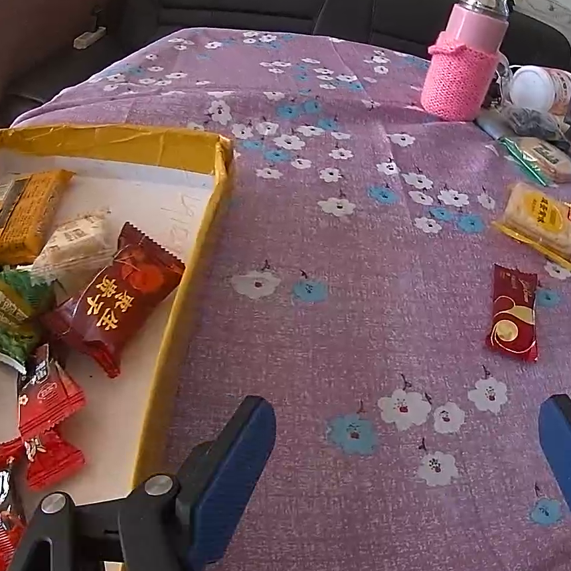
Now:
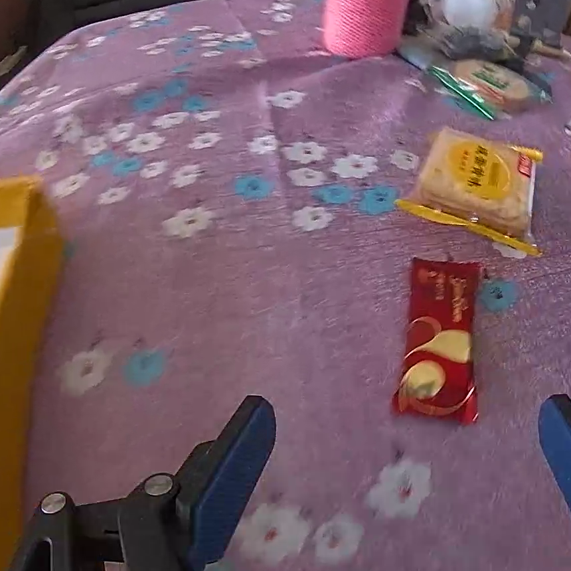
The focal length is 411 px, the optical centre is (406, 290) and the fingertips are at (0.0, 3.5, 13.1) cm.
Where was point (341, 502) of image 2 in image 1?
[451, 395]
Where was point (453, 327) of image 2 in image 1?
[524, 305]
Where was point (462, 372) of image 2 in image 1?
[529, 331]
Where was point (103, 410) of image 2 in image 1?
[275, 313]
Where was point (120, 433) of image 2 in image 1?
[289, 330]
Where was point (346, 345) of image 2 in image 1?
[454, 305]
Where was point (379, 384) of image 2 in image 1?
[475, 331]
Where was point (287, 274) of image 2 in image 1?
[412, 256]
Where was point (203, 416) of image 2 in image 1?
[357, 329]
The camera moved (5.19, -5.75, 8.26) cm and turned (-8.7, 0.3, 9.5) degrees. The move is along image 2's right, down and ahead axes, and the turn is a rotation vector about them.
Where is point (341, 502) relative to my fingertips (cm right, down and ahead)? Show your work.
Match in image 1: (451, 395)
Lens distortion: too large to triangulate
Depth ≈ 13.2 cm
Right of the camera ≈ -2.3 cm
Down from the camera ≈ 7.6 cm
Offset = (right, down, depth) - fingertips = (-2.3, 7.6, 13.2) - (0.0, 3.5, 13.1) = (-2.3, 4.1, 0.1) cm
Is that point where the fingertips would close? no
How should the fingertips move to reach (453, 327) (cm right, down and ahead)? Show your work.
Match in image 1: (524, 305)
Lens distortion: small
With the camera's turn undone = (524, 305) rotated by (8.7, -0.3, -9.5) degrees = (518, 223)
Shift in y = 223 - 327 = -104 px
Pixels from centre = 223 - 290 = -67 px
Depth = (focal length * move down - pixels from centre * move ahead) / shift = (411 * (-5.75) - (-67) * 8.26) / (-104) = (-2363.25 - (-553.42)) / (-104) = -1809.83 / (-104) = 17.4 cm
Right of the camera = (x - centre x) * depth / focal length = (453 - 406) * 17.4 / 411 = 2.0 cm
Down from the camera = (y - centre y) * depth / focal length = (327 - 290) * 17.4 / 411 = 1.6 cm
Offset = (right, down, depth) - fingertips = (2.0, 1.6, 17.4) - (0.0, 3.5, 13.1) = (2.0, -1.9, 4.3) cm
Is that point where the fingertips would close? no
